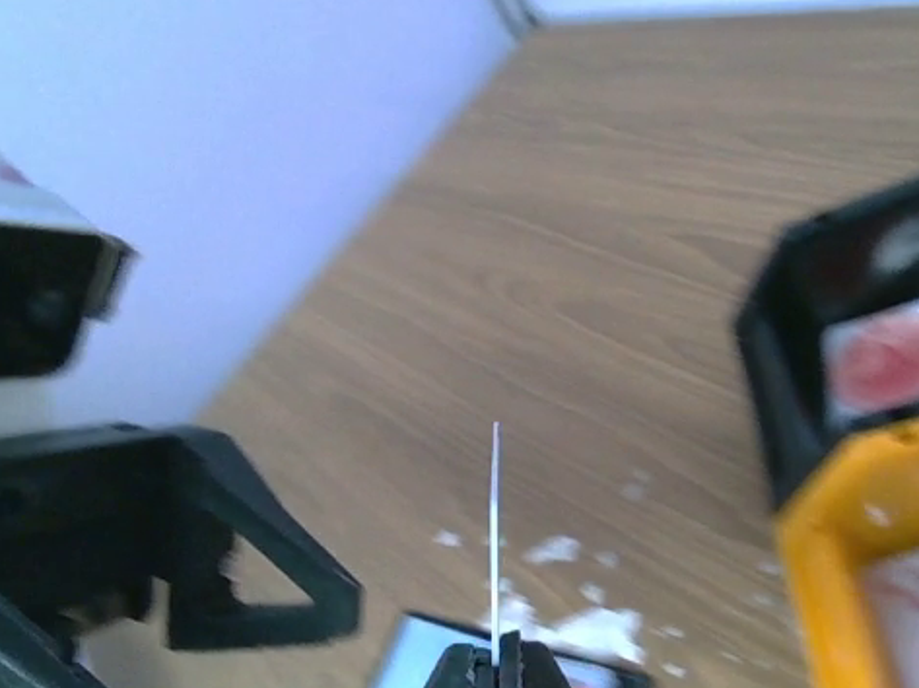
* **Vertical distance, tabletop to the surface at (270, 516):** 20.8 centimetres
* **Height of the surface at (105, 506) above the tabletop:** 23.2 centimetres
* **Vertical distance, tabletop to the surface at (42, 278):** 28.2 centimetres
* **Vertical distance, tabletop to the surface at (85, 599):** 21.7 centimetres
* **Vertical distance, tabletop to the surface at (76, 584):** 22.3 centimetres
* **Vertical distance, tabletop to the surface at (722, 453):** 0.0 centimetres
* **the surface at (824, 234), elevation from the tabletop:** 7.1 centimetres
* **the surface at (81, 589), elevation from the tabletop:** 22.0 centimetres
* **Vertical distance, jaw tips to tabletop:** 24.8 centimetres
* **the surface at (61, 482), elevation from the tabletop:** 24.7 centimetres
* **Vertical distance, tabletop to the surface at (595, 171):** 0.0 centimetres
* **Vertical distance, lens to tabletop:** 33.1 centimetres
